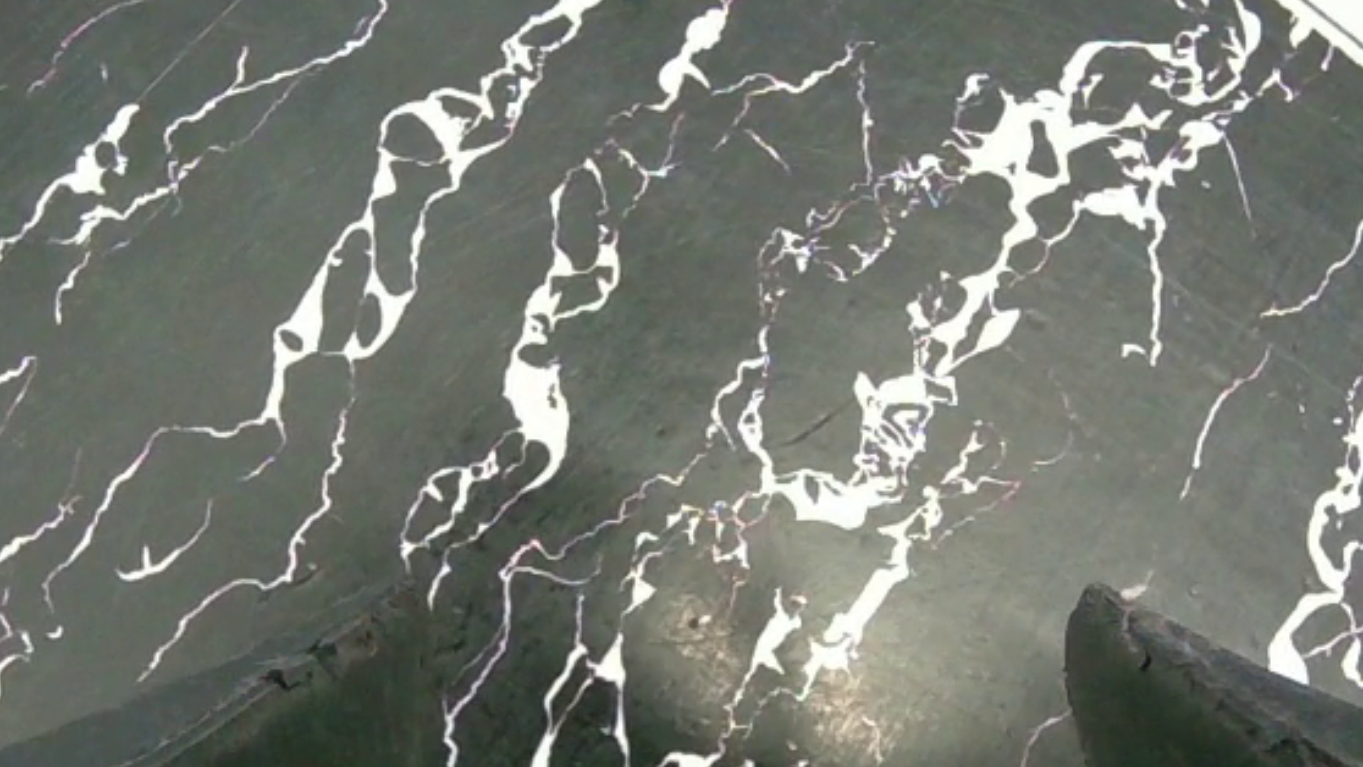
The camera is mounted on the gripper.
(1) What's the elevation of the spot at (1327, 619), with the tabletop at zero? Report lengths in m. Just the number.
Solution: 0.000
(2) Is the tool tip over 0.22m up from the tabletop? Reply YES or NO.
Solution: NO
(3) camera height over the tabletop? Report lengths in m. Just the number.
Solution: 0.277
